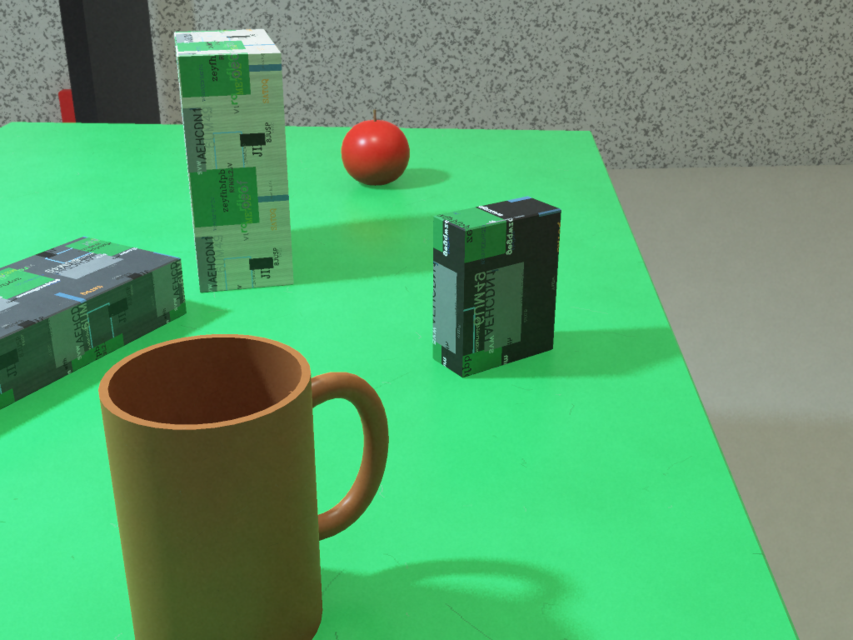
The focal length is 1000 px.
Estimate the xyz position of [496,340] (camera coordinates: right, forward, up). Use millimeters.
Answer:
(39, 558, -11)

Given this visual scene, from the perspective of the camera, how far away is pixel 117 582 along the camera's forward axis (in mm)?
393

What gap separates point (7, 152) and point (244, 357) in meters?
0.76

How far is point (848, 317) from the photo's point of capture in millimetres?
2272

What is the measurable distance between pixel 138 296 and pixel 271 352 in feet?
0.86

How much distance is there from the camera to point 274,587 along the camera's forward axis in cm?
33.7

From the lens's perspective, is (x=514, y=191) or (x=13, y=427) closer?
(x=13, y=427)

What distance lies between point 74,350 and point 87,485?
0.12 m

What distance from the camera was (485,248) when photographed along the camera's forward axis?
1.740 ft

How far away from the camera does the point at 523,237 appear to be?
0.54 meters

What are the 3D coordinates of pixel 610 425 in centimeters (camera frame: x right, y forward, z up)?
(9.3, 50.7, -5.4)

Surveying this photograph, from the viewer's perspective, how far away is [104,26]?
229.6 centimetres

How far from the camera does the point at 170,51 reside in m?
3.15

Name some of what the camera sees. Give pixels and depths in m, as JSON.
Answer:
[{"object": "box", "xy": [236, 157], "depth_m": 0.636}]

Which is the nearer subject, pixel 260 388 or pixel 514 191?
pixel 260 388

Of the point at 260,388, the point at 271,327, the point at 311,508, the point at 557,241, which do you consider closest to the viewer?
the point at 311,508

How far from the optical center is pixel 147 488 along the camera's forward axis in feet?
1.03

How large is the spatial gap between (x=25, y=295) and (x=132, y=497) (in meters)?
0.28
